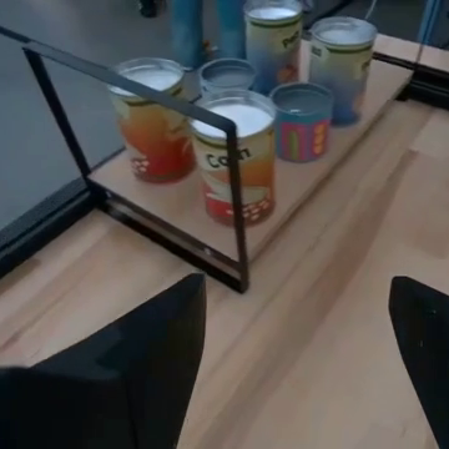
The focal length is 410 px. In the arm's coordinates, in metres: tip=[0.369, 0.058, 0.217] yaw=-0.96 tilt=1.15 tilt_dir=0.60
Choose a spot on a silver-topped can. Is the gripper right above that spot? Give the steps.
Silver-topped can: pixel (282, 38)
Spot straight below the gripper: below the image
Gap right in the image ~ 0.006 m
Gap up in the image ~ 0.412 m
Image right, in the arm's axes = (cos(yaw), sin(yaw)) = (cos(-0.96), sin(-0.96)) = (0.574, -0.819)
Image up, in the arm's axes = (-sin(yaw), cos(yaw)) = (0.819, 0.574)
Move = gap right * image right + gap up * image up = 0.006 * (0.574, -0.819) + 0.412 * (0.819, 0.574) = (0.341, 0.232) m
Goal = tip + move = (0.369, 0.058) + (0.341, 0.232) = (0.710, 0.290) m
Distance to move = sqrt(0.341**2 + 0.232**2) = 0.412 m
Lined up (within 0.02 m)? 0.412 >= 0.02, so no
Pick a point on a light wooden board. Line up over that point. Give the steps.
Light wooden board: pixel (171, 201)
Spot straight below the gripper: below the image
Gap right in the image ~ -0.101 m
Gap up in the image ~ 0.233 m
Image right, in the arm's axes = (cos(yaw), sin(yaw)) = (cos(-0.96), sin(-0.96)) = (0.574, -0.819)
Image up, in the arm's axes = (-sin(yaw), cos(yaw)) = (0.819, 0.574)
Move = gap right * image right + gap up * image up = -0.101 * (0.574, -0.819) + 0.233 * (0.819, 0.574) = (0.133, 0.216) m
Goal = tip + move = (0.369, 0.058) + (0.133, 0.216) = (0.502, 0.274) m
Distance to move = sqrt(0.133**2 + 0.216**2) = 0.254 m
Lined up to begin with (within 0.02 m)? 0.254 >= 0.02, so no
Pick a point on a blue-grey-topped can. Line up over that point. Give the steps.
Blue-grey-topped can: pixel (301, 99)
Spot straight below the gripper: below the image
Gap right in the image ~ 0.024 m
Gap up in the image ~ 0.330 m
Image right, in the arm's axes = (cos(yaw), sin(yaw)) = (cos(-0.96), sin(-0.96)) = (0.574, -0.819)
Image up, in the arm's axes = (-sin(yaw), cos(yaw)) = (0.819, 0.574)
Move = gap right * image right + gap up * image up = 0.024 * (0.574, -0.819) + 0.330 * (0.819, 0.574) = (0.284, 0.170) m
Goal = tip + move = (0.369, 0.058) + (0.284, 0.170) = (0.653, 0.228) m
Distance to move = sqrt(0.284**2 + 0.170**2) = 0.331 m
Lined up to begin with (within 0.02 m)? 0.331 >= 0.02, so no
